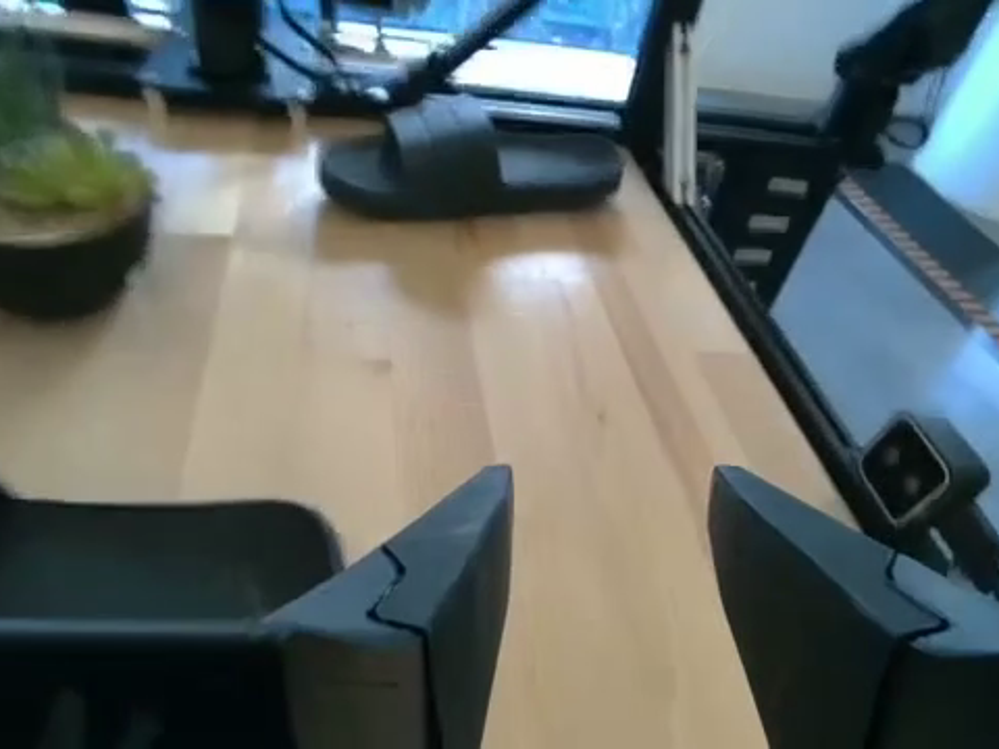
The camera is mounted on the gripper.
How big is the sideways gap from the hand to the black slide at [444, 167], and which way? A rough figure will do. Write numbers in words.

eight centimetres to the left

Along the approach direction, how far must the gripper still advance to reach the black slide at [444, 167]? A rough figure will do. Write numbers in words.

thirty-eight centimetres

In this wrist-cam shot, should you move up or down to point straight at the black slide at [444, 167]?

up

